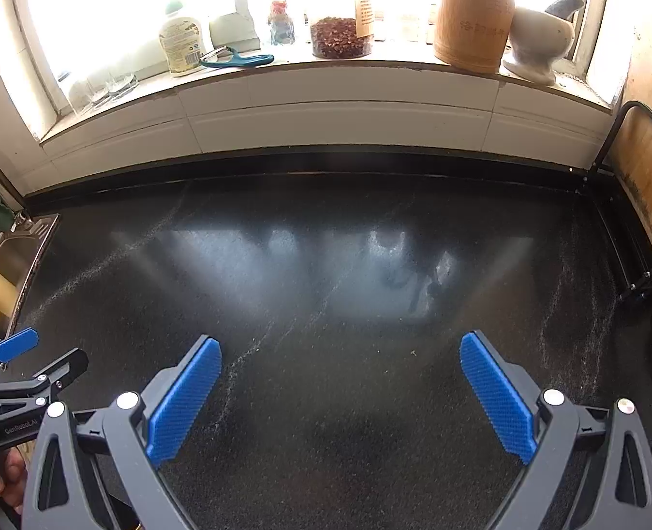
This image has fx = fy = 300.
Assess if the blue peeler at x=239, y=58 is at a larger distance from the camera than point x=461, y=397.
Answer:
Yes
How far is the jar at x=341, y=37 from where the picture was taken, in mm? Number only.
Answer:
282
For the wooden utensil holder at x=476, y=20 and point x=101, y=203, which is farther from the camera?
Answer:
point x=101, y=203
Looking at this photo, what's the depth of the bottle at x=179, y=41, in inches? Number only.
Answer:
11.4
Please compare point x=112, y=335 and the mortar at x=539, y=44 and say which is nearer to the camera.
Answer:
mortar at x=539, y=44
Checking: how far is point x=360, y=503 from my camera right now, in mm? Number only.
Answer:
213
